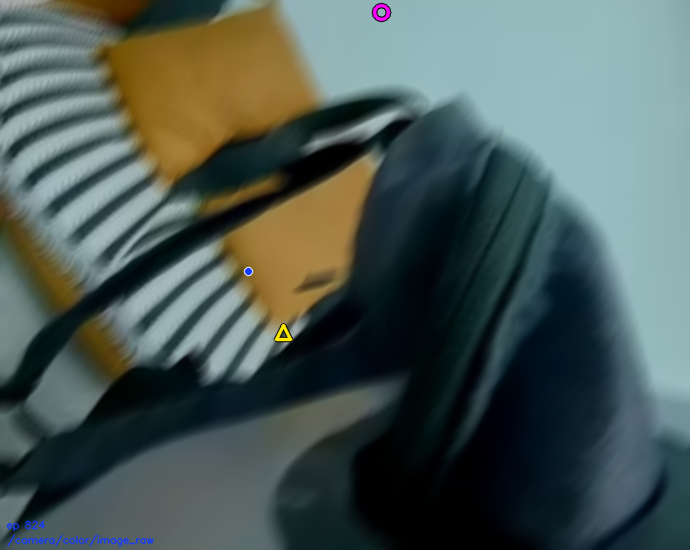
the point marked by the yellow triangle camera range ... 107.9 cm
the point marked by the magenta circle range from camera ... 95.1 cm
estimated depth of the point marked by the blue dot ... 101.7 cm
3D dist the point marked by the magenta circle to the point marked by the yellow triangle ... 102.9 cm
